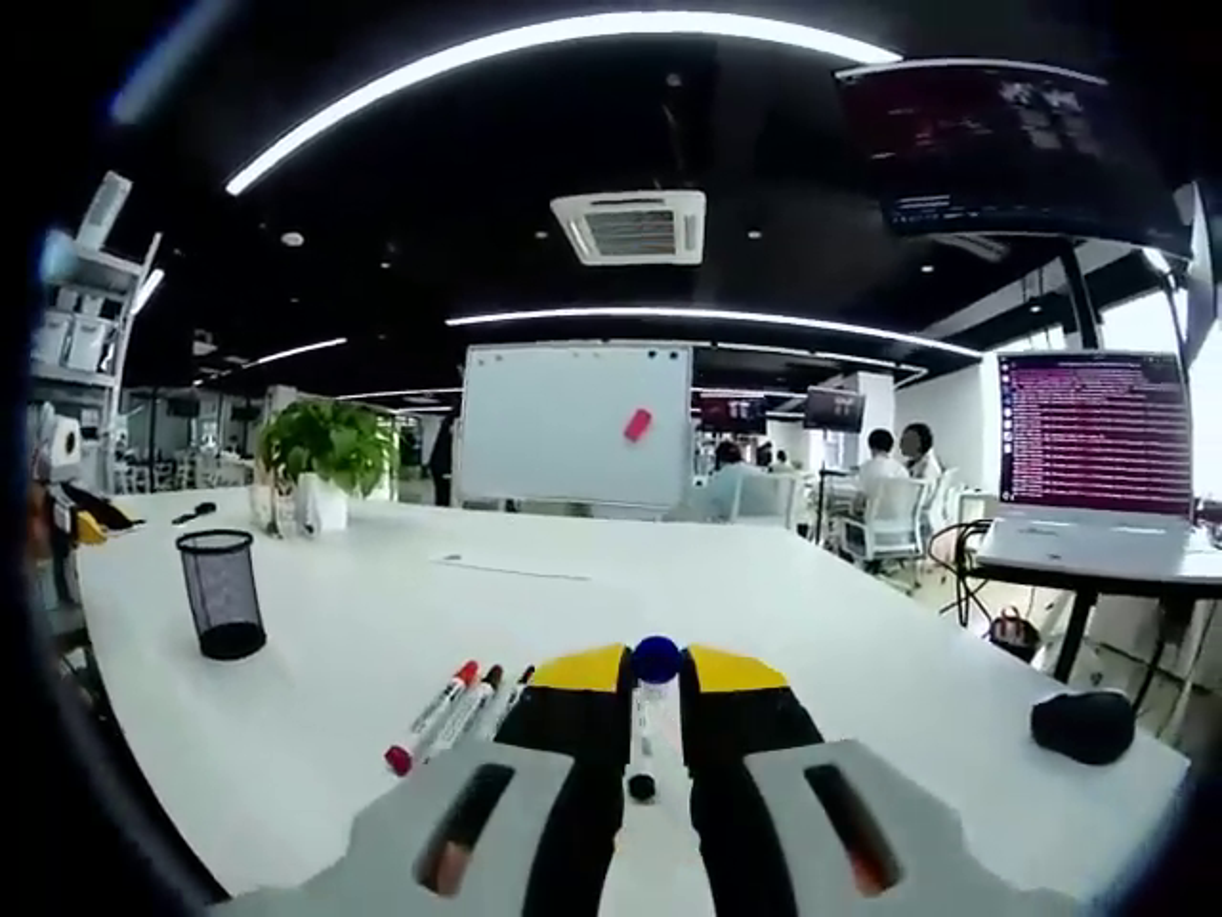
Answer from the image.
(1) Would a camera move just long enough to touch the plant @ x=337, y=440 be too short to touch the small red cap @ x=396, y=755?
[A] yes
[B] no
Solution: B
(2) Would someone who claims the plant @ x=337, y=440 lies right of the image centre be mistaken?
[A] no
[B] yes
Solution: B
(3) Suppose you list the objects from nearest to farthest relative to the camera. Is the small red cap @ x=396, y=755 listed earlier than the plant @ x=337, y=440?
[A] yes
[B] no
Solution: A
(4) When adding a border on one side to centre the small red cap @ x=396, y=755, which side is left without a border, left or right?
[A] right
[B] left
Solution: A
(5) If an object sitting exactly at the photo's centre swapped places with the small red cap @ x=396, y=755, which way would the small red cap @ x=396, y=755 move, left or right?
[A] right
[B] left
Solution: A
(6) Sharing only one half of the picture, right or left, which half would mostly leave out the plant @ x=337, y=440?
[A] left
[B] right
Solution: B
